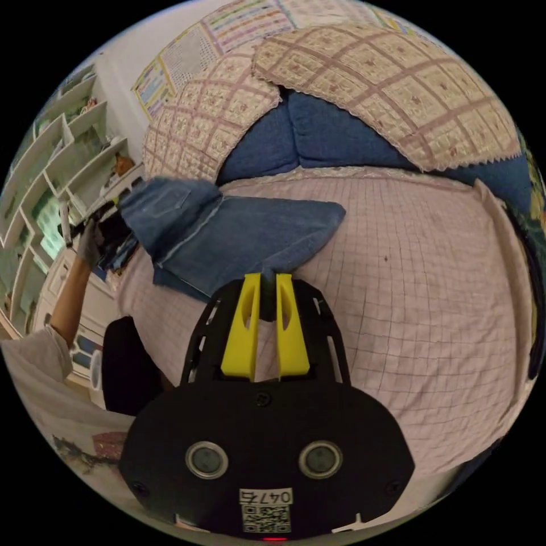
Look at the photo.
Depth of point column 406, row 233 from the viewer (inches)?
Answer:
8.1
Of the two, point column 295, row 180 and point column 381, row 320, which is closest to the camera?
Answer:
point column 381, row 320
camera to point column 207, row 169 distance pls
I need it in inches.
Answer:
21.2
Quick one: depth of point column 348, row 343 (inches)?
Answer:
6.3
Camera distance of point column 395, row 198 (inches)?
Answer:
10.0
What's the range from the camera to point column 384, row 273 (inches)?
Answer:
7.4
